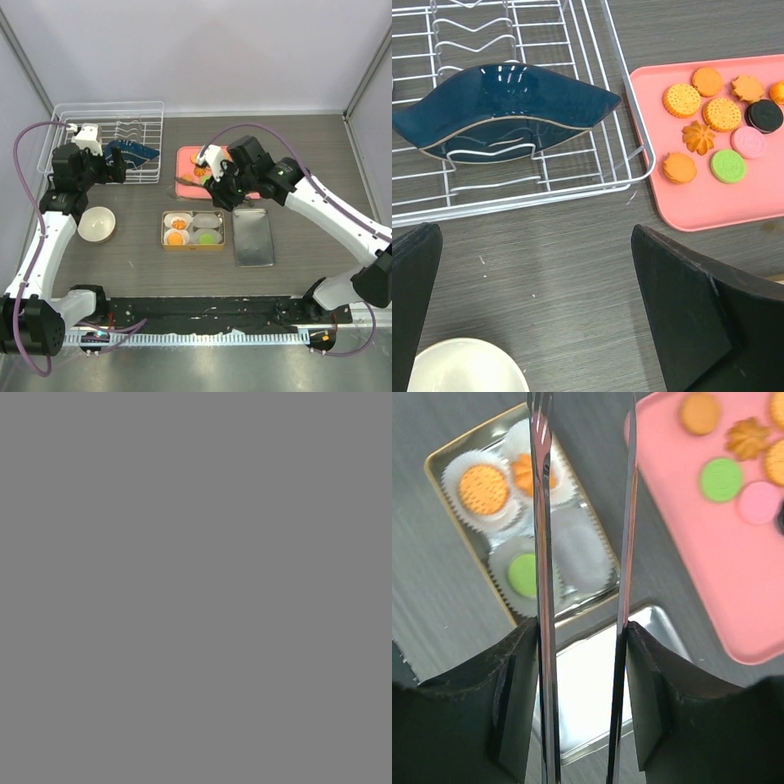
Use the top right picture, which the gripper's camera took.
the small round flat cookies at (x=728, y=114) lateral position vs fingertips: right 9.6 inches
